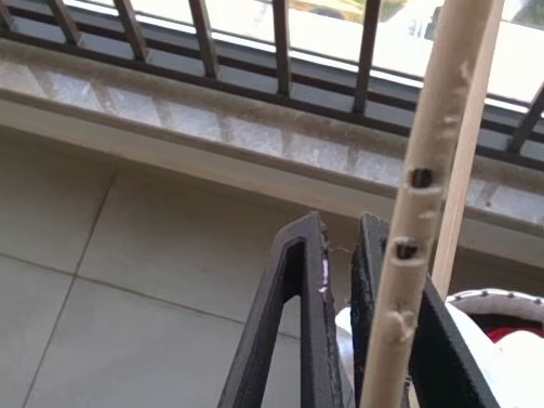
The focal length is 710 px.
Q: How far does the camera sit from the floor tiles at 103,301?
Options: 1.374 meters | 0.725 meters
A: 1.374 meters
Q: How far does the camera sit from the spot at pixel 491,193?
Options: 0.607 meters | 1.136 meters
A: 1.136 meters
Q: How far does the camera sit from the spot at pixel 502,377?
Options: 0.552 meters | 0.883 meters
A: 0.883 meters
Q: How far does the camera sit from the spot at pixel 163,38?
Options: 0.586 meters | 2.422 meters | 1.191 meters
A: 1.191 meters
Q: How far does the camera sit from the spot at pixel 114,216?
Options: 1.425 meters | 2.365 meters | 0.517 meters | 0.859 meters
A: 1.425 meters
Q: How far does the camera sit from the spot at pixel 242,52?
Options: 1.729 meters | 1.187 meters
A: 1.187 meters
